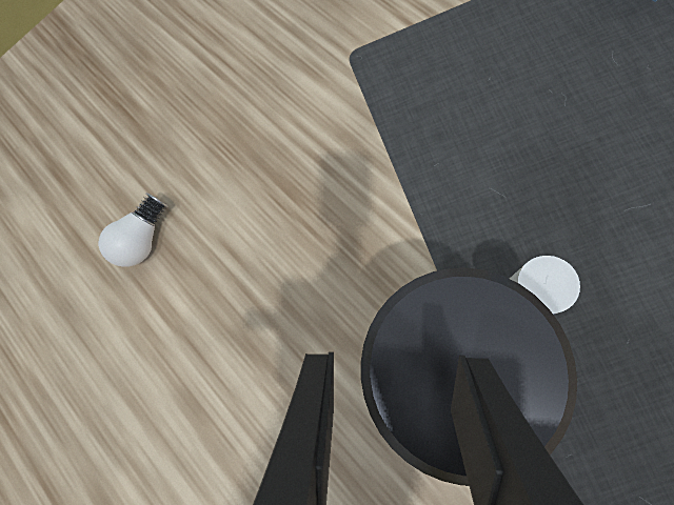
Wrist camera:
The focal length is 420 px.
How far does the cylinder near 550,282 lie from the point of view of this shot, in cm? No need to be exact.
It's roughly 18 cm from the lens.
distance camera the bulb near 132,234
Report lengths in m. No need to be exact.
Looks like 0.28 m.
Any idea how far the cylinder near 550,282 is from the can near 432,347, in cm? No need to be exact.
Around 7 cm.
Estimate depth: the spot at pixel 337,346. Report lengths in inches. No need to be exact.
It's roughly 10 in from the lens.
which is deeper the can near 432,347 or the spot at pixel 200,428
My answer is the spot at pixel 200,428.
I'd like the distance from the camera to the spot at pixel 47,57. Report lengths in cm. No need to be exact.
It's about 37 cm away.
